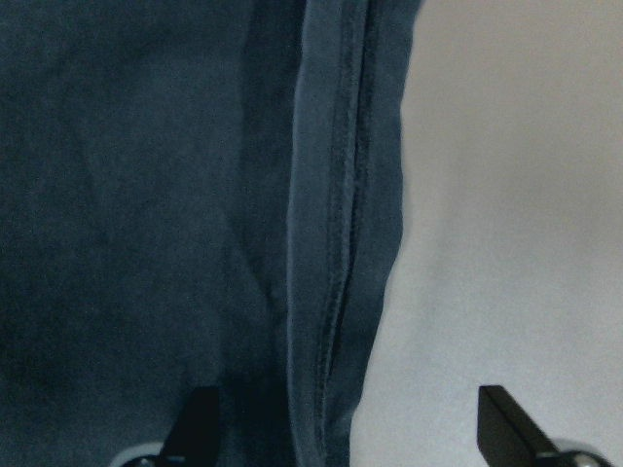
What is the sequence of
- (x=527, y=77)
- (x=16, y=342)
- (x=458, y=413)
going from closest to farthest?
(x=16, y=342) → (x=458, y=413) → (x=527, y=77)

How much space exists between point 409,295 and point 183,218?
9.7 cm

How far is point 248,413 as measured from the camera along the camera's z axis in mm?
164

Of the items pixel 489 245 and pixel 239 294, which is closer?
pixel 239 294

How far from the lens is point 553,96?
0.233 m

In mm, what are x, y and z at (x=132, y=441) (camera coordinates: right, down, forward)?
(-62, 73, 156)

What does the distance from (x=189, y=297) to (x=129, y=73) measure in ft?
0.297

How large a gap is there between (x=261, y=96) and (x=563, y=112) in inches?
6.22

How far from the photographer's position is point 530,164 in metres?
0.220

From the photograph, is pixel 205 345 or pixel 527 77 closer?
pixel 205 345

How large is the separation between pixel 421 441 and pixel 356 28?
0.574ft

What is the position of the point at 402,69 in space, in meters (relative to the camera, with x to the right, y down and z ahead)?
(0.042, -0.075, 0.208)

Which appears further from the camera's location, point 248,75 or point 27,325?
point 248,75

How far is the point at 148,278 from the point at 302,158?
7.6 centimetres

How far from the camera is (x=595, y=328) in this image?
0.210m

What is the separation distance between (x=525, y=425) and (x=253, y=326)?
0.095 meters

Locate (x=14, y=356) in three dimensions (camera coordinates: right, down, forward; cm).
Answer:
(-10.0, 4.2, 15.0)

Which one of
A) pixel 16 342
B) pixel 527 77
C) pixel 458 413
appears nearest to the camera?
pixel 16 342

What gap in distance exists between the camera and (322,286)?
0.574 feet

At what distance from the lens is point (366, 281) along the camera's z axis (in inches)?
7.17

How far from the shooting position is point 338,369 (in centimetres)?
17.3

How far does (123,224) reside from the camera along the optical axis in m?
0.167

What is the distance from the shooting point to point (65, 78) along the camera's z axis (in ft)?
0.552
